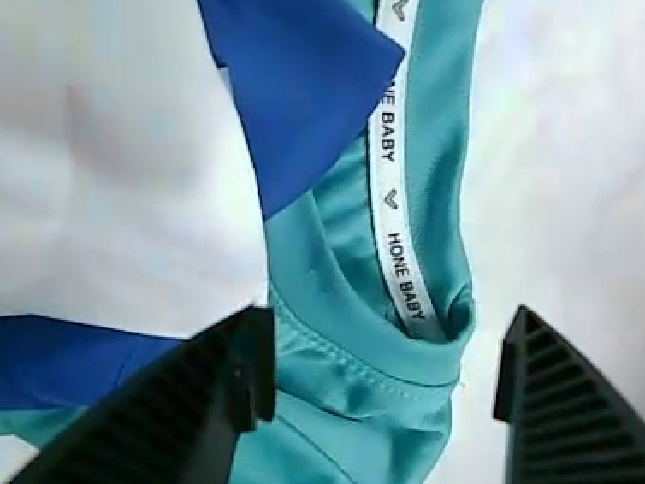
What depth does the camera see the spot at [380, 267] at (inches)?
8.3 inches

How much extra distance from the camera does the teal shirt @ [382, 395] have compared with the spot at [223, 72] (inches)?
2.6 inches

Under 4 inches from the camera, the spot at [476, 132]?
no

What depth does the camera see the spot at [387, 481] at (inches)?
9.0 inches

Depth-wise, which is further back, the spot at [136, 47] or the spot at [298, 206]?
the spot at [298, 206]

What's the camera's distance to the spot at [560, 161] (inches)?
8.1 inches

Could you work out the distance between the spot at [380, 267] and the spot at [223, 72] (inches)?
3.1 inches

